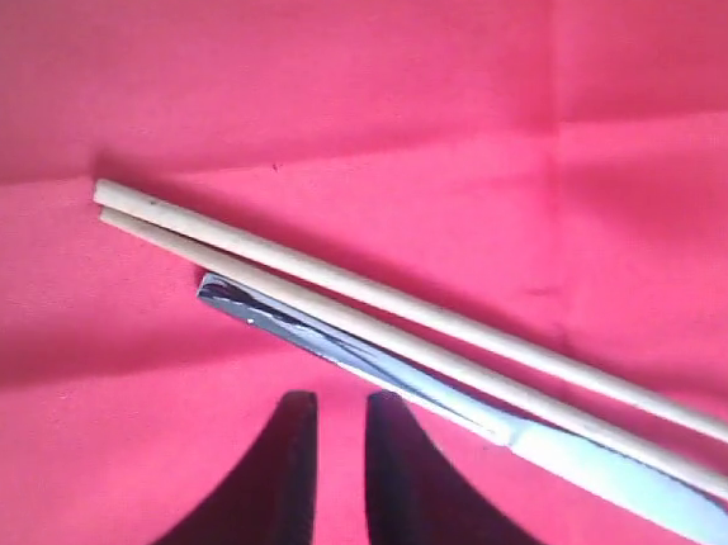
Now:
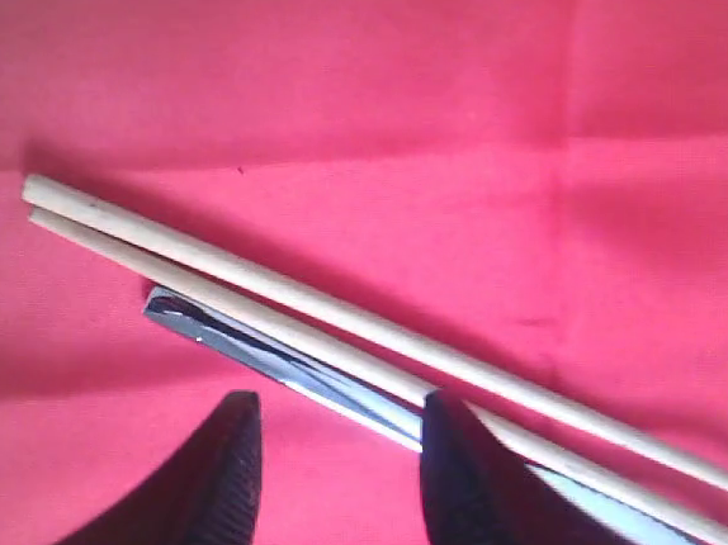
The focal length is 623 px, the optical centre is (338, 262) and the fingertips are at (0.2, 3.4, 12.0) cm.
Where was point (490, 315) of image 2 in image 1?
[502, 288]
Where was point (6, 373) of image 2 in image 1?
[82, 354]
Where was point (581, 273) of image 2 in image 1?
[581, 246]
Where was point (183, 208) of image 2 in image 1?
[228, 203]
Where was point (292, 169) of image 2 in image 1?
[318, 164]
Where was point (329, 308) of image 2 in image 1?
[357, 286]
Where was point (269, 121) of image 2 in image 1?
[296, 123]
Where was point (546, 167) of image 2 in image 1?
[540, 151]
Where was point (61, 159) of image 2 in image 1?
[124, 165]
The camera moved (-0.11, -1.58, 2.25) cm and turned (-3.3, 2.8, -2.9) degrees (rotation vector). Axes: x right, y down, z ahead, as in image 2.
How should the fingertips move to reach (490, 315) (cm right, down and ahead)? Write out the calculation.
Same point in image 1: (502, 288)
Lens distortion: small
Without the rotation = (502, 288) rotated by (3.3, -2.8, 2.9) degrees = (469, 259)
Disparity in y = 259 − 315 = -56 px
Pixels from centre = 259 − 262 = -3 px
Depth = (focal length × move down − pixels from centre × move ahead) / disparity = (623 × (-1.58) − (-3) × 2.25) / (-56) = (-984.34 − (-6.75)) / (-56) = -977.59 / (-56) = 17.5 cm
Right of the camera = (x − centre x) × depth / focal length = (490 − 338) × 17.5 / 623 = 4.3 cm
Down from the camera = (y − centre y) × depth / focal length = (315 − 262) × 17.5 / 623 = 1.5 cm
From the fingertips = (right, down, depth) − fingertips = (4.3, 1.5, 17.5) − (0.2, 3.4, 12.0) = (4.1, -1.9, 5.5) cm
Would the fingertips close on that exact spot? no
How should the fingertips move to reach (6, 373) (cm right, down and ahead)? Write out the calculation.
Same point in image 1: (82, 354)
Lens distortion: small
Without the rotation = (82, 354) rotated by (3.3, -2.8, 2.9) degrees = (44, 305)
Disparity in y = 305 − 373 = -68 px
Pixels from centre = 305 − 262 = 43 px
Depth = (focal length × move down − pixels from centre × move ahead) / disparity = (623 × (-1.58) − 43 × 2.25) / (-68) = (-984.34 − 96.75) / (-68) = -1081.09 / (-68) = 15.9 cm
Right of the camera = (x − centre x) × depth / focal length = (6 − 338) × 15.9 / 623 = -8.5 cm
Down from the camera = (y − centre y) × depth / focal length = (373 − 262) × 15.9 / 623 = 2.8 cm
From the fingertips = (right, down, depth) − fingertips = (-8.5, 2.8, 15.9) − (0.2, 3.4, 12.0) = (-8.7, -0.6, 3.9) cm
Would the fingertips close on that exact spot? no
